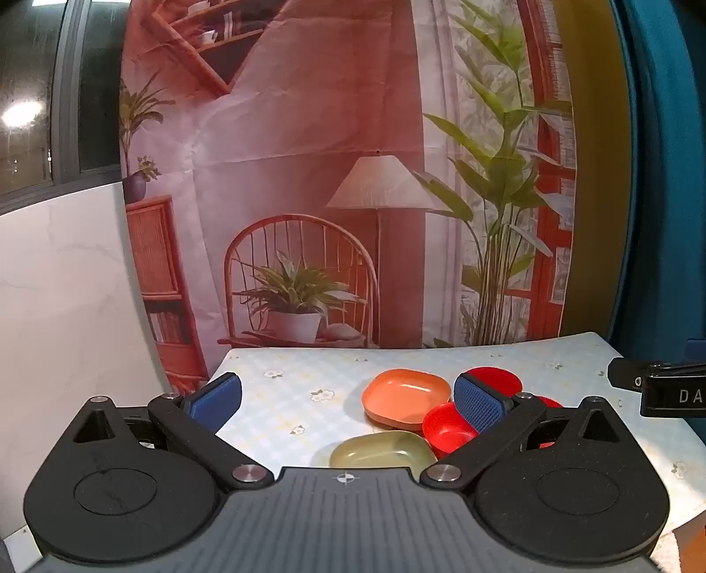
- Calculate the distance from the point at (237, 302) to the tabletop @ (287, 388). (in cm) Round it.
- It comes to 35 centimetres.
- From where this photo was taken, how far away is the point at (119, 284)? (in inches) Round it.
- Close to 38 inches.
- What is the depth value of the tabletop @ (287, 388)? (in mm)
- Looks like 653 millimetres.
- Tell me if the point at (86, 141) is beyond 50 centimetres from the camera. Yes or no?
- yes
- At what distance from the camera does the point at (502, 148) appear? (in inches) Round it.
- 25 inches, roughly.
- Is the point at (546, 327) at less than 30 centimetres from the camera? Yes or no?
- no
